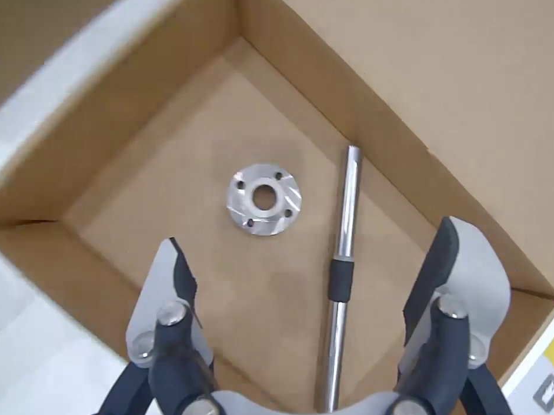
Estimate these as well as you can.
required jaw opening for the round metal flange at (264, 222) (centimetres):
6
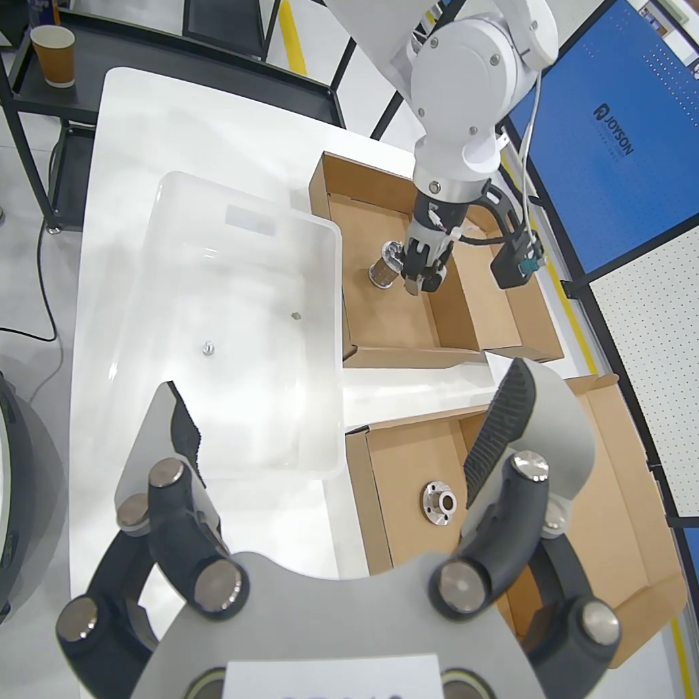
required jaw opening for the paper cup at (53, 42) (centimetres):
7
